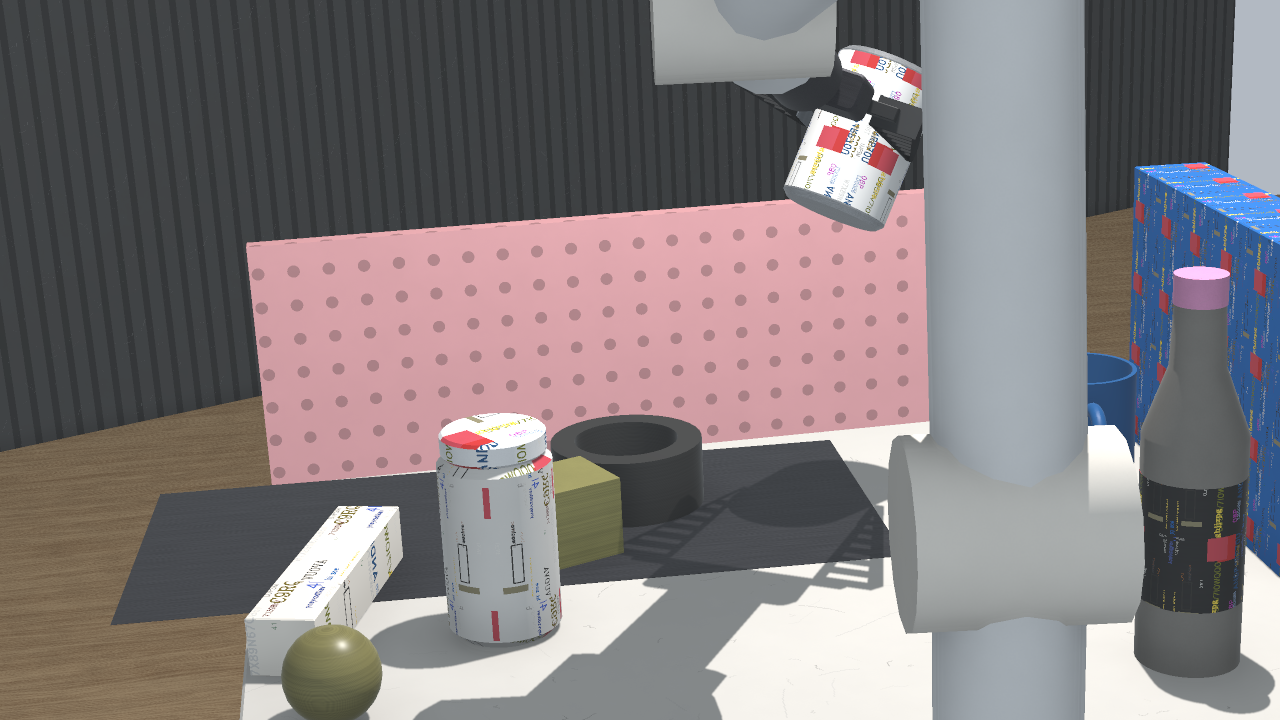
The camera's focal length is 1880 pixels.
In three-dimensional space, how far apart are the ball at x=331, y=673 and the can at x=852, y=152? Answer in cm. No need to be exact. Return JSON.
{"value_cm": 49}
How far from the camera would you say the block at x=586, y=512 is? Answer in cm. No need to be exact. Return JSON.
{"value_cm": 127}
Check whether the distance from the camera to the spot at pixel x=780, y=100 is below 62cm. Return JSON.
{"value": false}
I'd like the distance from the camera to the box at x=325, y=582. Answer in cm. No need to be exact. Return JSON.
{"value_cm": 117}
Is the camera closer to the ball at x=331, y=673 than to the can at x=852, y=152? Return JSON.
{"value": true}
